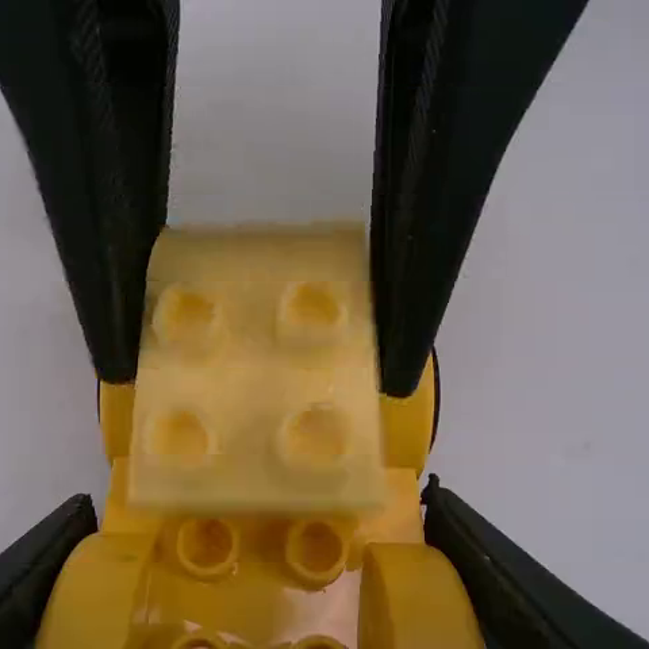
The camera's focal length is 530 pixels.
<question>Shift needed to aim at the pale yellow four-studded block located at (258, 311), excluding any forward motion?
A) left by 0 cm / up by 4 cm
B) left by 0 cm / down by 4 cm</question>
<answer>A</answer>
